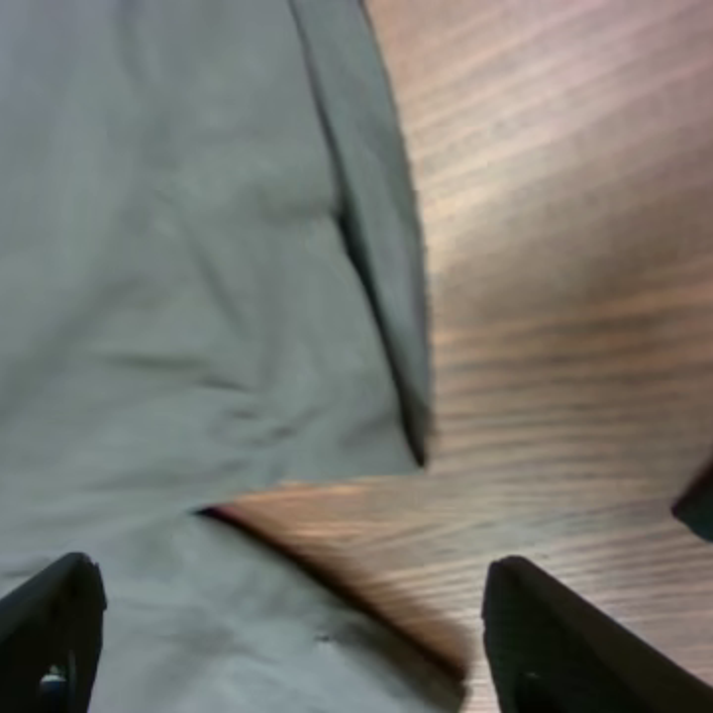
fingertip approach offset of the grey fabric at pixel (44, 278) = 201 millimetres
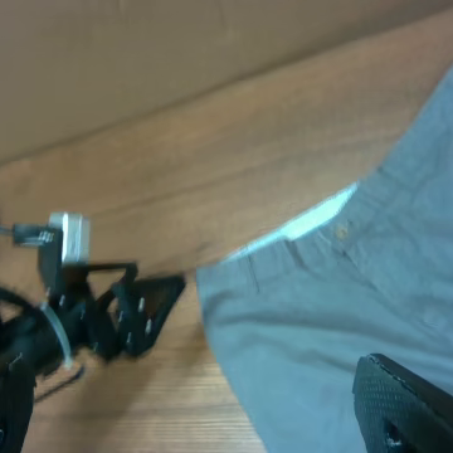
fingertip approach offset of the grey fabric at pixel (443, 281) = 275 millimetres
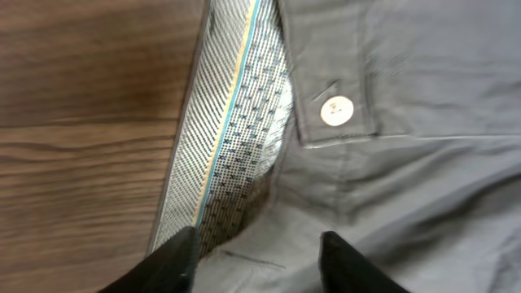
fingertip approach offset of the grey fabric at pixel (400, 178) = 85 millimetres
